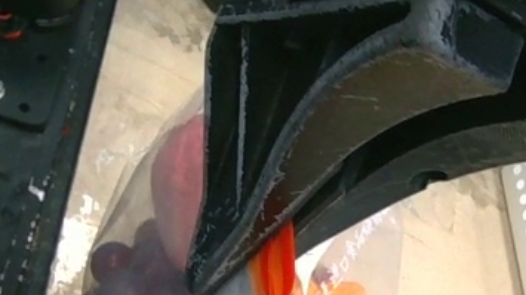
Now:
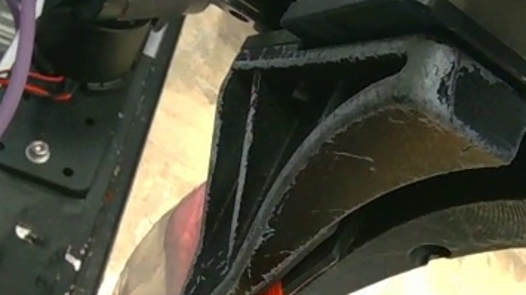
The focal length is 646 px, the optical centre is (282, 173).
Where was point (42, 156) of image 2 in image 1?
out of view
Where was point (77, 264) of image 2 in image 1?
[41, 195]
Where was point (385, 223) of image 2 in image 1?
moved
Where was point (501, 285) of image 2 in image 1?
[448, 198]
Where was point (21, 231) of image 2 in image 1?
out of view
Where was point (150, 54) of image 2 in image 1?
out of view
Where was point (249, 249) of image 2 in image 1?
moved
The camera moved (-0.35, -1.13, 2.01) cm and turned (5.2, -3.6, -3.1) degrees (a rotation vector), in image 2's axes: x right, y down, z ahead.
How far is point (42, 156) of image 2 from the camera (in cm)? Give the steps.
In image 1: out of view, so can't triangulate
Depth by eye: about 37.4 cm
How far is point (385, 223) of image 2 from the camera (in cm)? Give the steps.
In image 1: it moved, so can't triangulate
Depth by eye: about 13.4 cm
